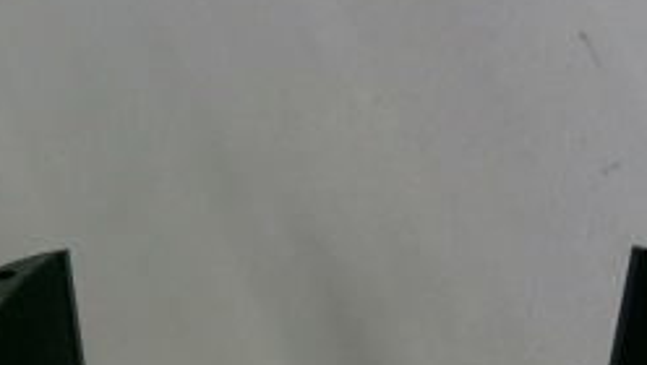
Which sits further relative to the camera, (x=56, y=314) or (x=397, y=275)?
(x=397, y=275)

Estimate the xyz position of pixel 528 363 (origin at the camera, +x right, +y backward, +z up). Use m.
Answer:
(0.066, -0.185, -0.059)

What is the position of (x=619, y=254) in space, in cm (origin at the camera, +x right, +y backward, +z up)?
(9.6, -18.9, -2.4)

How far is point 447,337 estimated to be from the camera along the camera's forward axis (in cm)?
18.7

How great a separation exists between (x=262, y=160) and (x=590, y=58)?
4.50 inches

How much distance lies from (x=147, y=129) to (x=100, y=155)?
1.9cm

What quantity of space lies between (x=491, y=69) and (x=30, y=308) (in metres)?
0.165

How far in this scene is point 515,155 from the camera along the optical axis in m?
0.195

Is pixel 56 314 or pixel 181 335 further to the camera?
pixel 181 335

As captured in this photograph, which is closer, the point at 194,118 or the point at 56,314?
the point at 56,314

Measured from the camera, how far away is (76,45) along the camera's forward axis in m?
0.205

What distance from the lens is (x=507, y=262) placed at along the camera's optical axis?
0.622 ft

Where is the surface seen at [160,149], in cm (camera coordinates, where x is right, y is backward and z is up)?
(-5.8, -19.9, 1.1)

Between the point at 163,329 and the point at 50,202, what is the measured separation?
6.2cm

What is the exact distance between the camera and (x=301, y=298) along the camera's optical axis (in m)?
0.190

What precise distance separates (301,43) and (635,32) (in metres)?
0.110

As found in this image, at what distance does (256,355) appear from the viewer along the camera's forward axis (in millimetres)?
188

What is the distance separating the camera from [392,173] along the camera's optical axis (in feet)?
0.640

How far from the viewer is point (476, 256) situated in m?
0.190

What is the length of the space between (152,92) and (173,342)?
3.49 inches

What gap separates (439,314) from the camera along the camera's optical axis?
18.8 centimetres
